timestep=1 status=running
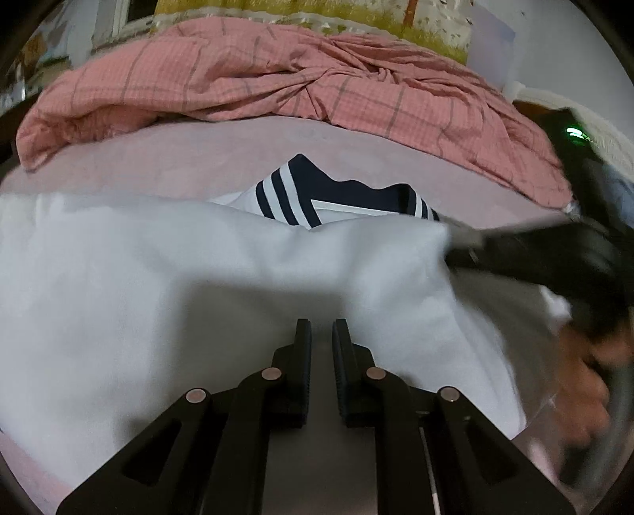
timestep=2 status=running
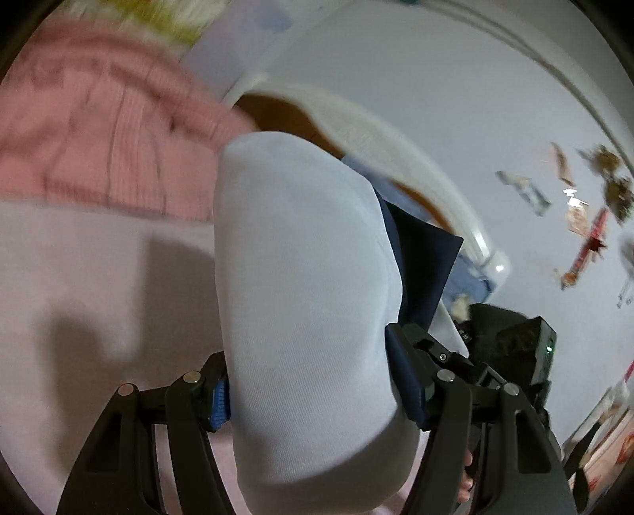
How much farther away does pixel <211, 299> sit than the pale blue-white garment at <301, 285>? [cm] 24 cm.
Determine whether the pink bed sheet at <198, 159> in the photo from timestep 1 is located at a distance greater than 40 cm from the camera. Nope.
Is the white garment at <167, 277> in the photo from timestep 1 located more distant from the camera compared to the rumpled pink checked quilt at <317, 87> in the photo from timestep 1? Nope.
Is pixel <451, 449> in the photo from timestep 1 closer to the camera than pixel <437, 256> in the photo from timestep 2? Yep.
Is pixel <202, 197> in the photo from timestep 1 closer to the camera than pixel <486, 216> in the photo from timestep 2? Yep.
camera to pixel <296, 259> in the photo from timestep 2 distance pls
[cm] 10 cm.
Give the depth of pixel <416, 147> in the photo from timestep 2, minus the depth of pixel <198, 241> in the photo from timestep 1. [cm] 65 cm.
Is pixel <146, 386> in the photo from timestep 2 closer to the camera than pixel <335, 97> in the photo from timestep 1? Yep.
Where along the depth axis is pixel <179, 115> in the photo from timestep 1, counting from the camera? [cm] 33 cm.
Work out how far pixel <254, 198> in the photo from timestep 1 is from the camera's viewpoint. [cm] 18 cm.
